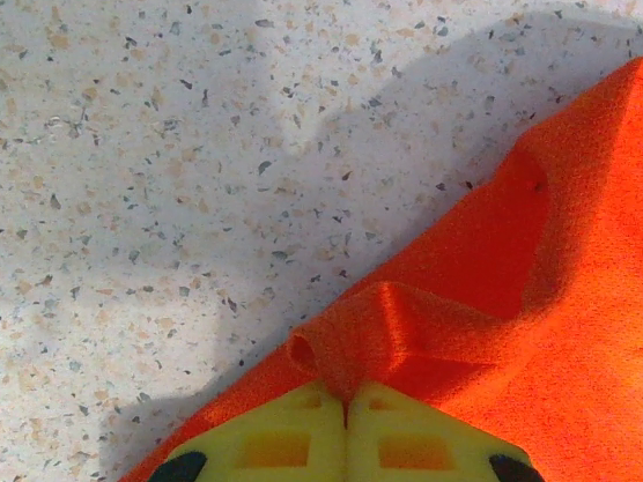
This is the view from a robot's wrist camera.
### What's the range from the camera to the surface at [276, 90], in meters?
0.128 meters

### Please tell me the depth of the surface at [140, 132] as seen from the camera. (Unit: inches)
5.0 inches

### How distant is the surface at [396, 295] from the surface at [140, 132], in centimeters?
8.4 centimeters

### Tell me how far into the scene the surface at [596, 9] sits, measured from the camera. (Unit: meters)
0.132 meters

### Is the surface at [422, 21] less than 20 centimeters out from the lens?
yep

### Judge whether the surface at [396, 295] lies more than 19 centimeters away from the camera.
nope

